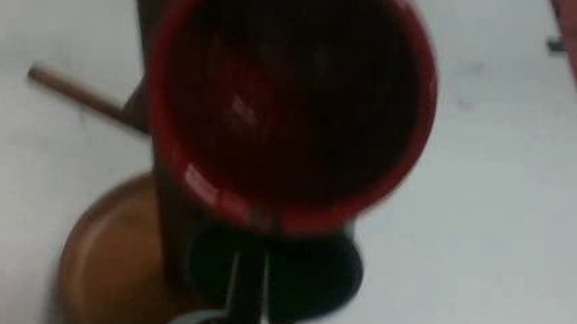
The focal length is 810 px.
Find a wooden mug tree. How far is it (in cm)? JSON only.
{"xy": [123, 281], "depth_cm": 48.1}
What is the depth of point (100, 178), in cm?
54.7
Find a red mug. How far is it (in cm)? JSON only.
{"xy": [294, 68], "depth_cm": 35.6}
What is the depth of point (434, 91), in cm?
26.4
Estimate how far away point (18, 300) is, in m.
0.486
